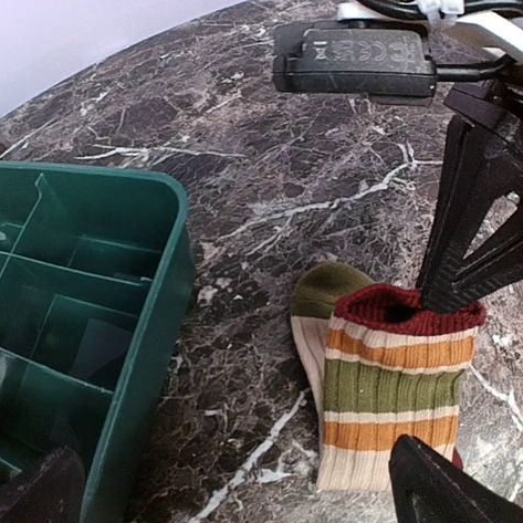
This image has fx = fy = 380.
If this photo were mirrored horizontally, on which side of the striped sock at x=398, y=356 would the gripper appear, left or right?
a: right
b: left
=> a
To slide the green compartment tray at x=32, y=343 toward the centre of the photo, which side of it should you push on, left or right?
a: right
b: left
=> b
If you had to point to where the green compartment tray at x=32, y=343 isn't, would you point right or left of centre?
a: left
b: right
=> b
